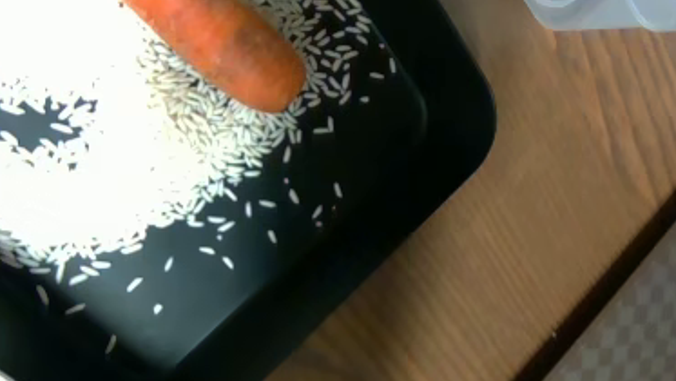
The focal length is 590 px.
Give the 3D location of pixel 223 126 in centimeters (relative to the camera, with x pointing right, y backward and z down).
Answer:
(-4.2, -23.2, -2.4)

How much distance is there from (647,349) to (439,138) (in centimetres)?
21.1

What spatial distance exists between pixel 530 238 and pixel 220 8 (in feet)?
0.632

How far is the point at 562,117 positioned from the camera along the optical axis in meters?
0.297

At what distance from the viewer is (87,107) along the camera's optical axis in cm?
21.5

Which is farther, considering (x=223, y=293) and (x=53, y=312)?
(x=223, y=293)

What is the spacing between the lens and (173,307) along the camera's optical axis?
237 mm

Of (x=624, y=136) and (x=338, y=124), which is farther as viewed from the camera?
(x=624, y=136)

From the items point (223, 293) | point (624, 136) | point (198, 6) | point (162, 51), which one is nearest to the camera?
point (198, 6)

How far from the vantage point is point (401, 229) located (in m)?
0.231

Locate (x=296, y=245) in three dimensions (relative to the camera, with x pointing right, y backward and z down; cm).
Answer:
(-1.7, -25.1, 2.3)

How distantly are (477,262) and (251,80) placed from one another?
150 millimetres

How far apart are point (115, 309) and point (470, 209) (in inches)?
6.37

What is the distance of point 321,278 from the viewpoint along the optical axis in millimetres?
237

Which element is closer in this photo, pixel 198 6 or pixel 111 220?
pixel 198 6

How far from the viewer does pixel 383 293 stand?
275mm

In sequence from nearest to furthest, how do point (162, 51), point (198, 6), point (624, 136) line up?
point (198, 6)
point (162, 51)
point (624, 136)

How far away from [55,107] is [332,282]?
114 millimetres

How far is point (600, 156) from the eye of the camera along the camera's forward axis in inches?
12.26

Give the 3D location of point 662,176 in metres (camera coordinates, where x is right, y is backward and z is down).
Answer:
(0.195, -0.333, -0.008)

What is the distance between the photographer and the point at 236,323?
0.243 metres

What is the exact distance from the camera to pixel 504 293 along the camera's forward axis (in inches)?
11.86
